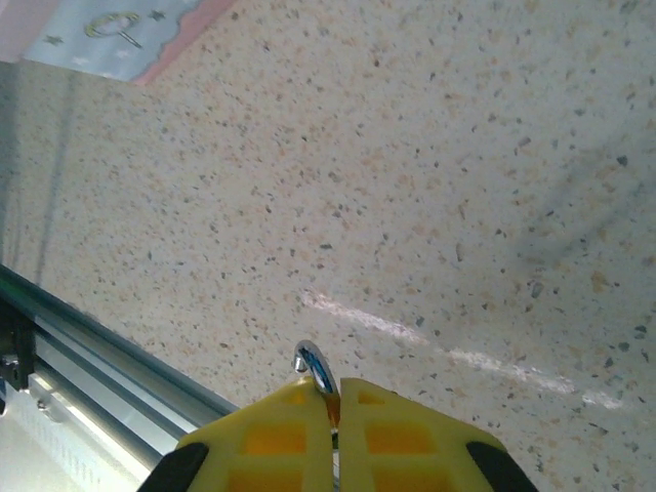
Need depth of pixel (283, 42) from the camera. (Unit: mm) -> 166 mm
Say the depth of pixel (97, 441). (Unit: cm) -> 30.6 cm
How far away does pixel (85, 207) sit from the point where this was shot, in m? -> 0.269 m
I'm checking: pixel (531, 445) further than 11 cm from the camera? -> yes
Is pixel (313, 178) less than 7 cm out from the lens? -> no
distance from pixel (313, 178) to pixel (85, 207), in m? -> 0.189 m
